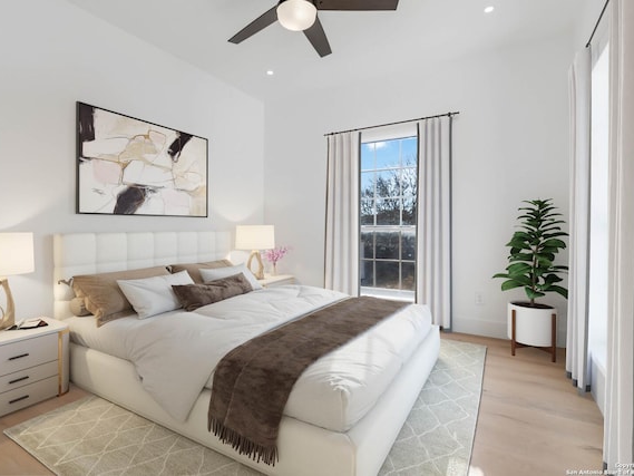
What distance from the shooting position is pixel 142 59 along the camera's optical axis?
11.3ft

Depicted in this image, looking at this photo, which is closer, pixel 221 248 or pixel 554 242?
pixel 554 242

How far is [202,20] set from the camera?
10.3 feet

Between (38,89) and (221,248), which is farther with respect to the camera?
(221,248)

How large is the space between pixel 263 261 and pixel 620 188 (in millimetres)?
4201

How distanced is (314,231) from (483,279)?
2.20 meters

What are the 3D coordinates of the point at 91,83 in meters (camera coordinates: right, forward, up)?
(-2.02, 3.03, 1.39)

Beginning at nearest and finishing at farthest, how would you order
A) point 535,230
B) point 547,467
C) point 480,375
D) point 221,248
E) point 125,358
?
point 547,467 → point 125,358 → point 480,375 → point 535,230 → point 221,248

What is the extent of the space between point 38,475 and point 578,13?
5035mm

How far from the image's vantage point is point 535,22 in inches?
130

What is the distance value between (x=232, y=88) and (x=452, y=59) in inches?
109

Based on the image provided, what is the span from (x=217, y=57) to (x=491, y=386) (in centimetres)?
415

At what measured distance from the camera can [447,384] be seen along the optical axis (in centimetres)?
271

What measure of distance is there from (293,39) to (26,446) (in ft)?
12.5

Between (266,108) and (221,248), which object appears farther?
(266,108)

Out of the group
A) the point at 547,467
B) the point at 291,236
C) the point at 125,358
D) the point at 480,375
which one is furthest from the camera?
the point at 291,236

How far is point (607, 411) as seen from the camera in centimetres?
171

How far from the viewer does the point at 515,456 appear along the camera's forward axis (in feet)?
6.23

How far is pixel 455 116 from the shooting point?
158 inches

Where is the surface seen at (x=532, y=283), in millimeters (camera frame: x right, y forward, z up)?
(1959, 3226, -418)

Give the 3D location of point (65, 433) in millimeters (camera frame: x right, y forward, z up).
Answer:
(-1498, 1999, -1159)

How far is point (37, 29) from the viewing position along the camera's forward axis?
2.65 m

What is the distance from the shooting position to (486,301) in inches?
154
